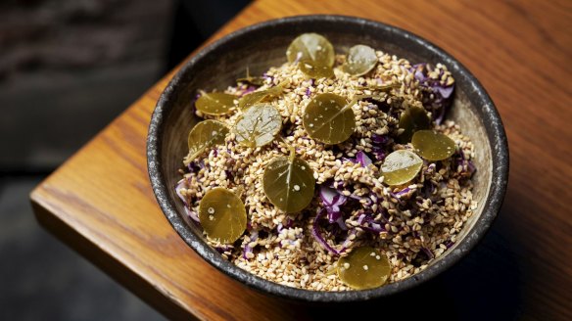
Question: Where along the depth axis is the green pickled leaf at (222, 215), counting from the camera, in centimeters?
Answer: 43

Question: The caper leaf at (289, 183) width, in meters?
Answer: 0.02

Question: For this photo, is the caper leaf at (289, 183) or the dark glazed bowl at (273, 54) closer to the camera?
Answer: caper leaf

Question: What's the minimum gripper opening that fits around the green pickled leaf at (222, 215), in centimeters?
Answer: 2

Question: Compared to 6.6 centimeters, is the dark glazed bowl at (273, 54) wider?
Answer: yes

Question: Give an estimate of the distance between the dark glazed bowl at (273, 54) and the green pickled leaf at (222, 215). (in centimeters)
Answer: 10

